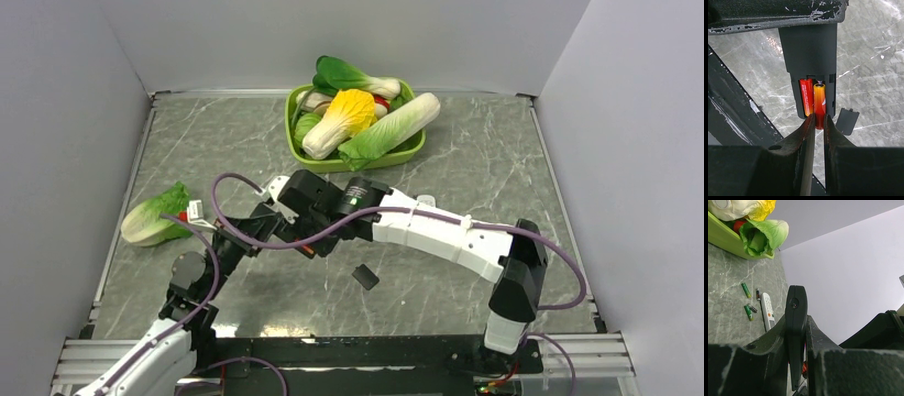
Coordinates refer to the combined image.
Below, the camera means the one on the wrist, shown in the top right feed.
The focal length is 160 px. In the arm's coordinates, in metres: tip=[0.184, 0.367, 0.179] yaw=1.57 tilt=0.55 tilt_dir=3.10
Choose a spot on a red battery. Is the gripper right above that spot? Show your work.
Red battery: pixel (806, 100)
Going straight down, the gripper lands at: (819, 117)
Offset right in the image ≈ -0.011 m
Offset up in the image ≈ 0.018 m
Image right, in the arm's axes = (cos(yaw), sin(yaw)) = (cos(1.57), sin(1.57)) = (0.001, 1.000)
Image up, in the arm's axes = (-sin(yaw), cos(yaw)) = (-1.000, 0.001)
Move = offset right × image right + offset up × image up = -0.011 × (0.001, 1.000) + 0.018 × (-1.000, 0.001) = (-0.018, -0.011) m
Goal = tip + move = (0.184, 0.367) + (-0.018, -0.011) = (0.166, 0.356) m
Length of the move = √((-0.018)² + (-0.011)²) = 0.021 m
Lined up (within 0.02 m)? 0.021 ≥ 0.02, so no
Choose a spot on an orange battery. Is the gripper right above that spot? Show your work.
Orange battery: pixel (819, 100)
Going straight down, the gripper lands at: (819, 117)
Offset right in the image ≈ 0.001 m
Offset up in the image ≈ 0.018 m
Image right, in the arm's axes = (cos(yaw), sin(yaw)) = (cos(1.57), sin(1.57)) = (0.001, 1.000)
Image up, in the arm's axes = (-sin(yaw), cos(yaw)) = (-1.000, 0.001)
Move = offset right × image right + offset up × image up = 0.001 × (0.001, 1.000) + 0.018 × (-1.000, 0.001) = (-0.018, 0.001) m
Goal = tip + move = (0.184, 0.367) + (-0.018, 0.001) = (0.166, 0.368) m
Length of the move = √((-0.018)² + 0.001²) = 0.018 m
Lined up (within 0.02 m)? 0.018 < 0.02, so yes
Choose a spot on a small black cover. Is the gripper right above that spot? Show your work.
Small black cover: pixel (846, 121)
Going straight down, the gripper lands at: (819, 117)
Offset right in the image ≈ 0.052 m
Offset up in the image ≈ -0.090 m
Image right, in the arm's axes = (cos(yaw), sin(yaw)) = (cos(1.57), sin(1.57)) = (0.001, 1.000)
Image up, in the arm's axes = (-sin(yaw), cos(yaw)) = (-1.000, 0.001)
Move = offset right × image right + offset up × image up = 0.052 × (0.001, 1.000) + (-0.090) × (-1.000, 0.001) = (0.090, 0.052) m
Goal = tip + move = (0.184, 0.367) + (0.090, 0.052) = (0.274, 0.419) m
Length of the move = √(0.090² + 0.052²) = 0.104 m
Lined up (within 0.02 m)? 0.104 ≥ 0.02, so no
